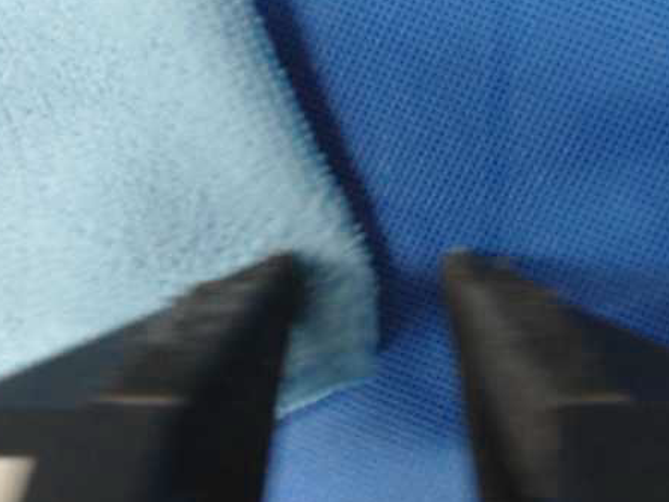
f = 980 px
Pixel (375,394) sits 0.164 m from the camera.
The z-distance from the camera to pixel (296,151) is 0.160 m.
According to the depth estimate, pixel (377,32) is 0.159 m from the camera.
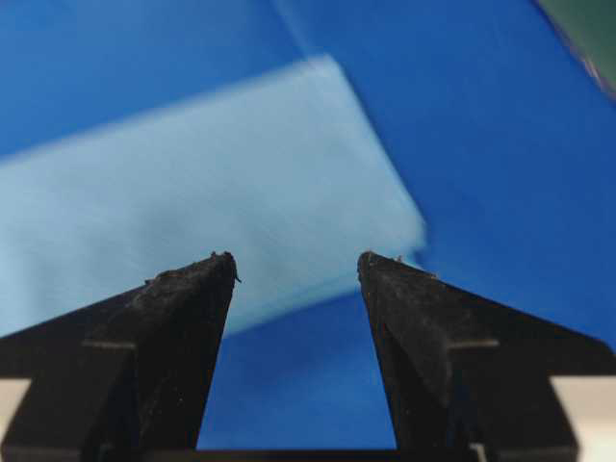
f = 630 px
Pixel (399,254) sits 0.327 m from the camera.
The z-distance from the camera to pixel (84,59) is 0.396 m.
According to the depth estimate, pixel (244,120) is 0.369 m from the camera.
